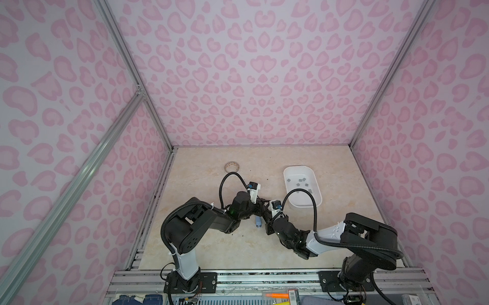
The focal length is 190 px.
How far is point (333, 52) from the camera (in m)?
0.852
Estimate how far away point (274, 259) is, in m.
0.809
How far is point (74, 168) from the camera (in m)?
0.618
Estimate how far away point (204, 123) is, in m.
1.136
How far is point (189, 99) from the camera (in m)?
1.016
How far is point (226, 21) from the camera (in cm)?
76.7
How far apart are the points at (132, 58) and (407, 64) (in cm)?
120.9
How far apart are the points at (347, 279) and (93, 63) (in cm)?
117.5
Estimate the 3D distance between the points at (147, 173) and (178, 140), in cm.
29.9
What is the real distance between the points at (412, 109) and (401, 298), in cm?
75.1
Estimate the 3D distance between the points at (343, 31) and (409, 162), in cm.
62.9
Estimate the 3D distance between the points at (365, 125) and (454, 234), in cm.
65.3
